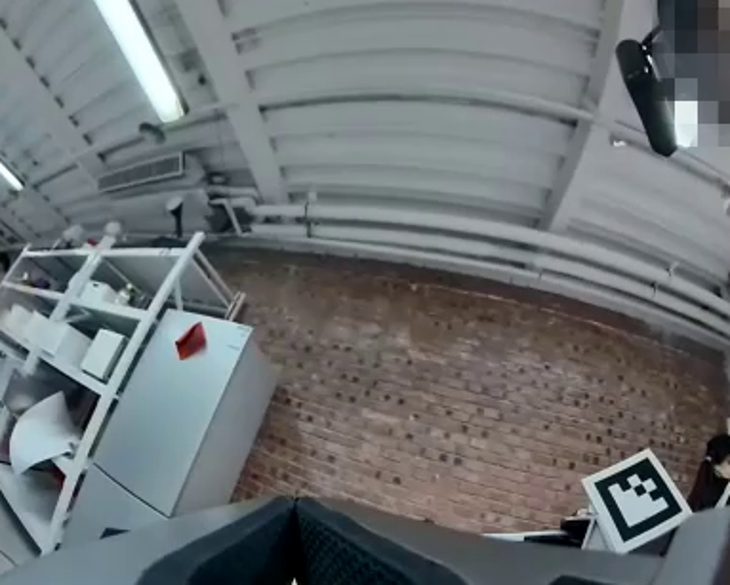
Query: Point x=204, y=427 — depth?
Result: 88.5 centimetres
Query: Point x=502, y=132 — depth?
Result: 163.0 centimetres
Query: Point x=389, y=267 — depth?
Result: 213.7 centimetres
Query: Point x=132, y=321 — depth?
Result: 118.3 centimetres
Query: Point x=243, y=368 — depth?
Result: 112.0 centimetres
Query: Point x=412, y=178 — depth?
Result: 201.4 centimetres
